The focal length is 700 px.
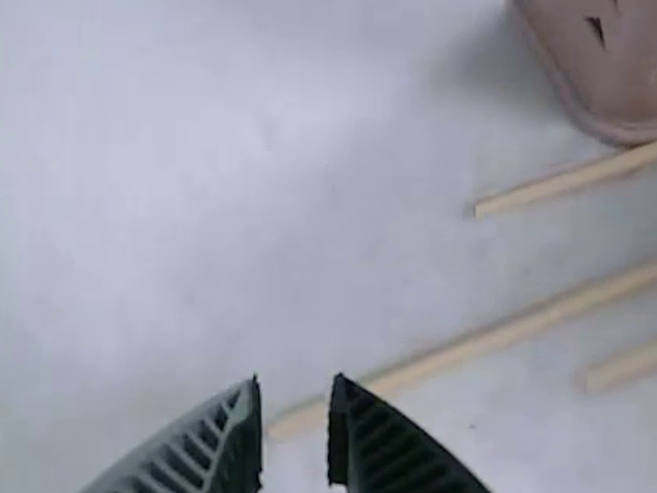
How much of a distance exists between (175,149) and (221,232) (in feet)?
0.10

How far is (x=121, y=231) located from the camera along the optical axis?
0.629 feet

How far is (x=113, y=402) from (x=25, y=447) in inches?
1.01

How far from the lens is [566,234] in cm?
17.7

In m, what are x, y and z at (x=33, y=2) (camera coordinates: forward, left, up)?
(0.220, 0.094, 0.078)

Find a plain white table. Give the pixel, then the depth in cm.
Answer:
(68, 132), 20.3 cm

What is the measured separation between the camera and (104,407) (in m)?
0.18

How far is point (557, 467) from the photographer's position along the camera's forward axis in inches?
6.38

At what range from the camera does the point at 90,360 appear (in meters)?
0.18

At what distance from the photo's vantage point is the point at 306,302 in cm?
18.0

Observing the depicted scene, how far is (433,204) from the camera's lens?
0.602 feet

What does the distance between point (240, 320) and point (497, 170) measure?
7.7cm

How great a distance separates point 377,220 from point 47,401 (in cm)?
9.9

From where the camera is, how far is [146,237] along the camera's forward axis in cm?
19.0

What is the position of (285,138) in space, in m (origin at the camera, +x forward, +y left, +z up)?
(0.194, 0.012, 0.030)
